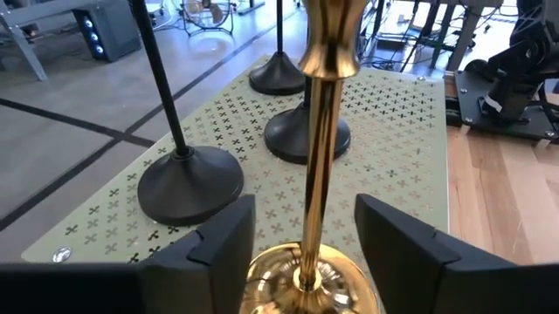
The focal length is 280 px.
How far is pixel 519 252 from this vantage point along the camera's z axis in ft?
0.996

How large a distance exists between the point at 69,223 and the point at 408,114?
27.1 centimetres

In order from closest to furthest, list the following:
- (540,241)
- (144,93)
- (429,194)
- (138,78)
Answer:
(429,194) < (540,241) < (144,93) < (138,78)

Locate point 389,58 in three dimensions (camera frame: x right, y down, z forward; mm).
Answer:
(956, -899, 2483)

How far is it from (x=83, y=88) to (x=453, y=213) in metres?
2.901

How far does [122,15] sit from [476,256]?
3.538 m

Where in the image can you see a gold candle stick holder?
(316, 139)

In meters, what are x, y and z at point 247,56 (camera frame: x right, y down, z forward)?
(-0.350, -1.064, 2.900)

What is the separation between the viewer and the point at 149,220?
0.173 metres

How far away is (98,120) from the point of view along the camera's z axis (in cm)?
202.0

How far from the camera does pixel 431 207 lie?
6.84 inches

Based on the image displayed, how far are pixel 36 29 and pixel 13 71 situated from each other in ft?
1.769

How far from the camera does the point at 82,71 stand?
268.0 cm

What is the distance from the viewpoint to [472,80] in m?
0.540

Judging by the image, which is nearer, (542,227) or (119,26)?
(542,227)

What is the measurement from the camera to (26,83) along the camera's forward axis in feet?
8.221

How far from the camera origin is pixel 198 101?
7.258 feet

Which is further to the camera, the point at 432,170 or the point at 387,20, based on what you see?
the point at 387,20
